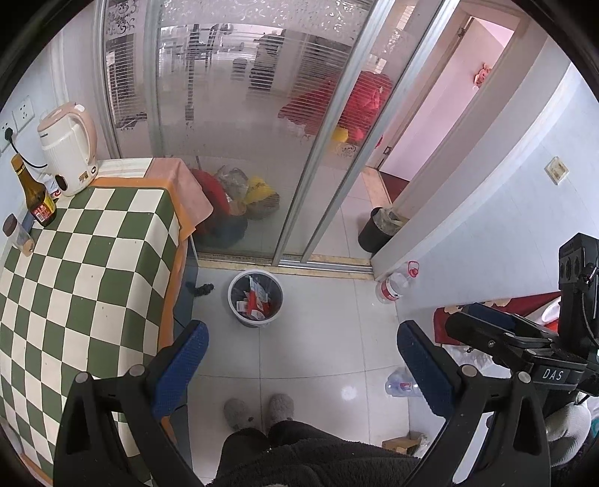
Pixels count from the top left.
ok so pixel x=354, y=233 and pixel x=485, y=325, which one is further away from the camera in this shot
pixel x=354, y=233
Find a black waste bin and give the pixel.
x=378, y=230
